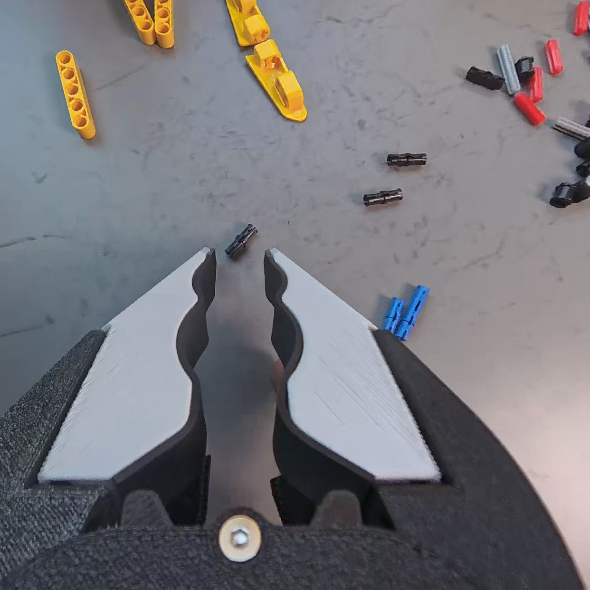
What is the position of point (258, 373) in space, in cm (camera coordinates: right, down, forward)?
(-1.6, 3.1, 15.3)

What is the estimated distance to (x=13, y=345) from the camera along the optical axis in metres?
0.140

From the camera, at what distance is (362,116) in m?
0.179

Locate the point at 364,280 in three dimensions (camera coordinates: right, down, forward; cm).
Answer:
(2.7, -0.6, 16.6)

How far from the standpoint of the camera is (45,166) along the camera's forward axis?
154mm

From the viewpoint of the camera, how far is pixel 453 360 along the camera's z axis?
6.50 inches

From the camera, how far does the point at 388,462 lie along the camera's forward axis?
2.69 inches

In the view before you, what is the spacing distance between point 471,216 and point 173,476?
0.161m

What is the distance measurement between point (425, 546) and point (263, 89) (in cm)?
17.8

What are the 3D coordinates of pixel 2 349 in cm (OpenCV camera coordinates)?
(-11.8, 2.2, 13.9)

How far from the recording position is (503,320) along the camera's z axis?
171mm

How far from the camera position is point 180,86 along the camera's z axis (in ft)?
0.555

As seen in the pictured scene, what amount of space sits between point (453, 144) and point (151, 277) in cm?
14.6

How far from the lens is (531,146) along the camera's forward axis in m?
0.187

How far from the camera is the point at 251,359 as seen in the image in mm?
153

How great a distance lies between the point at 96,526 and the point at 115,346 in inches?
1.55

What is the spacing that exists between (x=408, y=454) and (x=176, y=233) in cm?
12.5
